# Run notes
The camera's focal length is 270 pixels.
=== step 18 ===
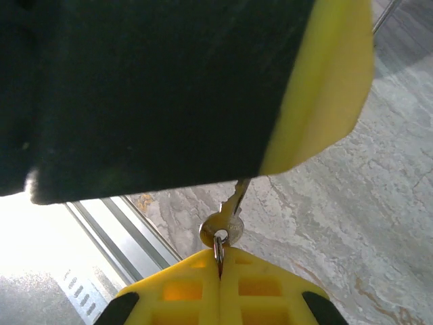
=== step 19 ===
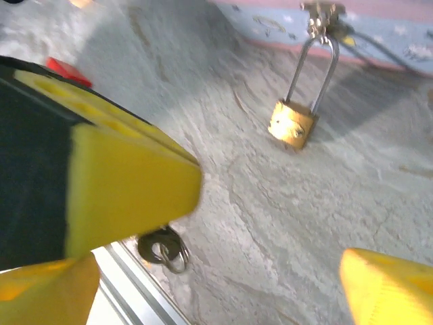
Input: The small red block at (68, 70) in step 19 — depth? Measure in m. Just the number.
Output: 0.323
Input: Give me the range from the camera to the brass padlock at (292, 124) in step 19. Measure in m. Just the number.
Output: 0.181
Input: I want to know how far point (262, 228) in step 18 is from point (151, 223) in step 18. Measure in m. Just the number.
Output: 0.098
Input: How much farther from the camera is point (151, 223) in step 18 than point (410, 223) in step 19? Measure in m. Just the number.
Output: 0.069
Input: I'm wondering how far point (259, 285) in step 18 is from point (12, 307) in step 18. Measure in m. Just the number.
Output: 0.384
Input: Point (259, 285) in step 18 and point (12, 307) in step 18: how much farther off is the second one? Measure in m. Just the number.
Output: 0.244
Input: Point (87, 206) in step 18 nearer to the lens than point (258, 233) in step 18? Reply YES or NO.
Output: NO
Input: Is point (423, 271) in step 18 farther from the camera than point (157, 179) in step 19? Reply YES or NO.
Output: YES
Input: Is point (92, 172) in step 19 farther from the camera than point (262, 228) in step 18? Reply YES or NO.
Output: NO
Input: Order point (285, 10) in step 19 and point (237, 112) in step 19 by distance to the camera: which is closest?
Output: point (285, 10) in step 19
